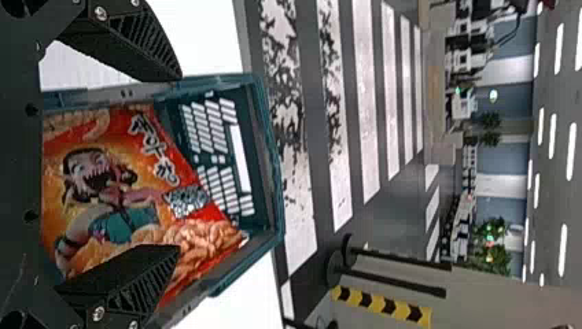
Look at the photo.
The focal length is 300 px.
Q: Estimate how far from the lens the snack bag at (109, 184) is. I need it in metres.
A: Its depth is about 0.273 m.
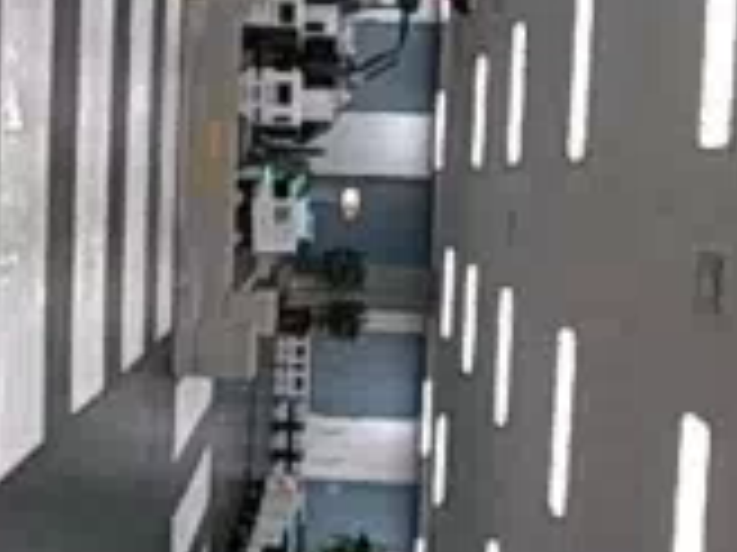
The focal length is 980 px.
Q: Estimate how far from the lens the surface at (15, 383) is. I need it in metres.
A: Its depth is about 3.374 m.
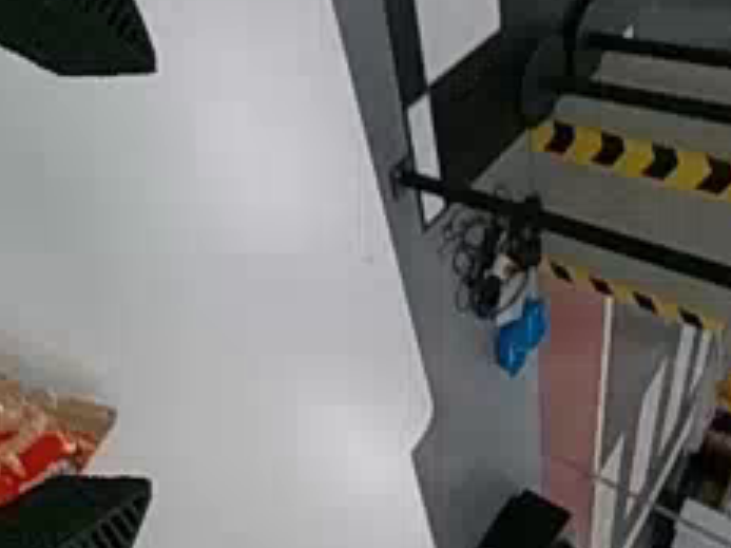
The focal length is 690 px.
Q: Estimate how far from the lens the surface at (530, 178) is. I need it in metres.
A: Its depth is about 2.657 m.
